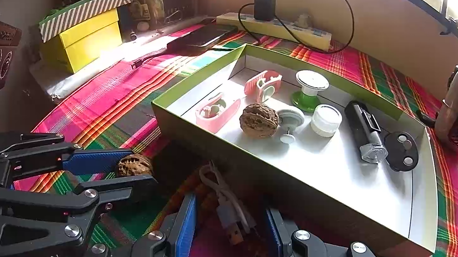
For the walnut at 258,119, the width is 0.029 metres.
